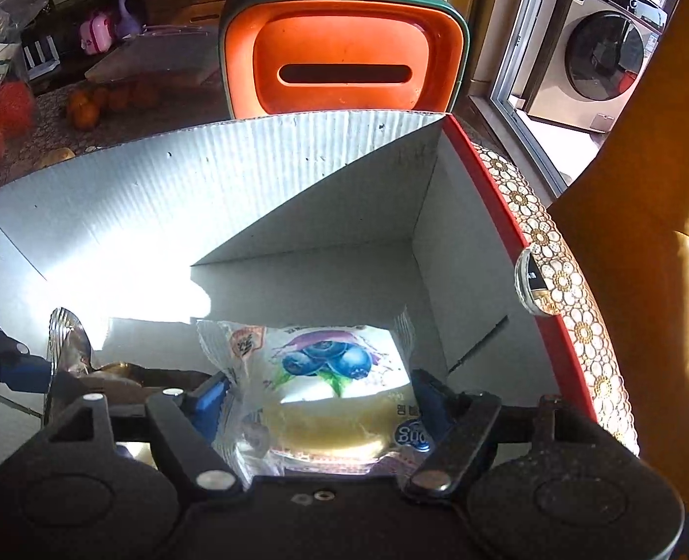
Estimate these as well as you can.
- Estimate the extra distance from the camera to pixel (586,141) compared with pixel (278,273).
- around 1.151 m
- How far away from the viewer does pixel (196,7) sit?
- around 1.095 m
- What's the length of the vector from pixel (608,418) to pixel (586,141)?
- around 1.715 m
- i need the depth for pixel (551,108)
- around 1.319 m
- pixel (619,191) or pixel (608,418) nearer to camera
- pixel (608,418)
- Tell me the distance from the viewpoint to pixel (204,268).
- around 0.234 m
